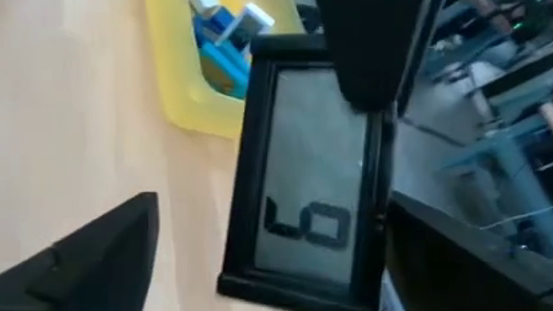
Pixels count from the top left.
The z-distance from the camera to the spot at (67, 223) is 28.2 centimetres.
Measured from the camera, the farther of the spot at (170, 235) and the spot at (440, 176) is the spot at (440, 176).
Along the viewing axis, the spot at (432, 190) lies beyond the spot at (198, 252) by 273.5 centimetres.
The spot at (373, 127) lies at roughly 10.0 centimetres from the camera.
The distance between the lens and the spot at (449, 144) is 379.6 centimetres.
